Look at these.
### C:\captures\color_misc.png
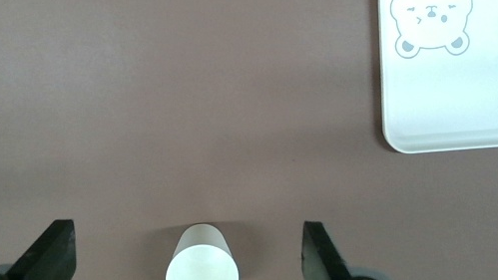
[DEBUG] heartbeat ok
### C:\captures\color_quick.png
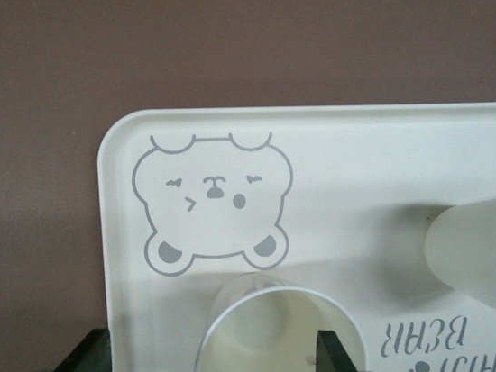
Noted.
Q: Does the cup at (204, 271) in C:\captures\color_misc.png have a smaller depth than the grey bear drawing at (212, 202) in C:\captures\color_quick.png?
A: No
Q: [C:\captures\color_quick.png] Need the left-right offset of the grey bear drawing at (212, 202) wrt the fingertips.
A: Left by 0.2 inches
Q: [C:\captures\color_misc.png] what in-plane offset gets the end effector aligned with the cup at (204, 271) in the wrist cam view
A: Right by 0.0 inches, down by 5.8 inches
